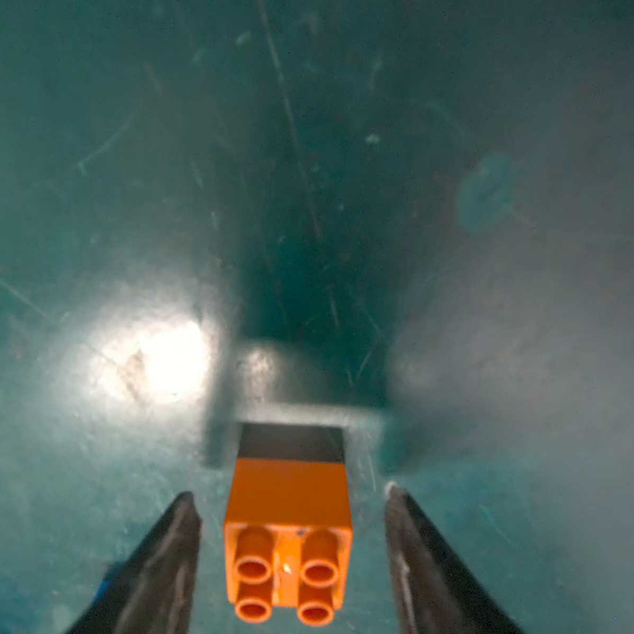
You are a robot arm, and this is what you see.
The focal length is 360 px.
Prompt: Are my finger tips less than 19mm off from the orange brick located at (286, 511)? Answer in JSON.
Response: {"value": true}

